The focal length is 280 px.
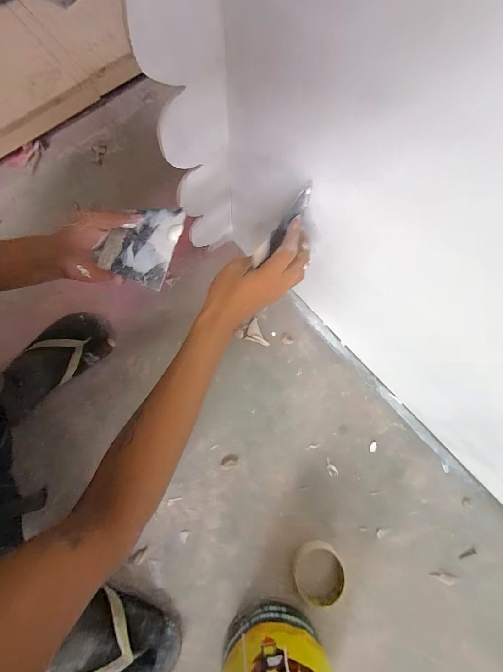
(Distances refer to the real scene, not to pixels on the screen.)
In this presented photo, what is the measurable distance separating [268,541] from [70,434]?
394 millimetres

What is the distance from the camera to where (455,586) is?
51.8 cm

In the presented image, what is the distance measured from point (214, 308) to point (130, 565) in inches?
18.00

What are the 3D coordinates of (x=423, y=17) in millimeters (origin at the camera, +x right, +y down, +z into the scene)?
(145, -271, 221)

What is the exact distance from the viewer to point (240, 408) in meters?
0.540

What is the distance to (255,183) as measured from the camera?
452 mm

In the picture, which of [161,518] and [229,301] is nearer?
[229,301]

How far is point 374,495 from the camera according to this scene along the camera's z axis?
534mm

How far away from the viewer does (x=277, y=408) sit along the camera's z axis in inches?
21.47

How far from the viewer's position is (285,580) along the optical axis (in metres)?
0.498

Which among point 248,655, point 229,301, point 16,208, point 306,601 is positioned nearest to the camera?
point 229,301

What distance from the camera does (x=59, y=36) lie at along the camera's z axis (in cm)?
59.0

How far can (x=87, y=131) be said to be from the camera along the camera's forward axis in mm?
647

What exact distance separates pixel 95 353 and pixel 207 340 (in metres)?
0.297

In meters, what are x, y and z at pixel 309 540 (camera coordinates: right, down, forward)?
(0.097, 0.348, 0.513)

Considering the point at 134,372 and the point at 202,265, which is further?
the point at 202,265

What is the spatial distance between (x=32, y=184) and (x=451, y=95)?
830 mm

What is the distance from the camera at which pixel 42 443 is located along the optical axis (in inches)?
19.04

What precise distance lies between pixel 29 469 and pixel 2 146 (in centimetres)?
69.7

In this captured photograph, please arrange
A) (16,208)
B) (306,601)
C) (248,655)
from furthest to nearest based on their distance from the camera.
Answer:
(16,208), (306,601), (248,655)

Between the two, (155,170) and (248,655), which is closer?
(248,655)

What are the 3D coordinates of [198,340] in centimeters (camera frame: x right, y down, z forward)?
(-6.6, 0.3, 34.0)

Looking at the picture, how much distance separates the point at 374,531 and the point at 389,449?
0.138 m
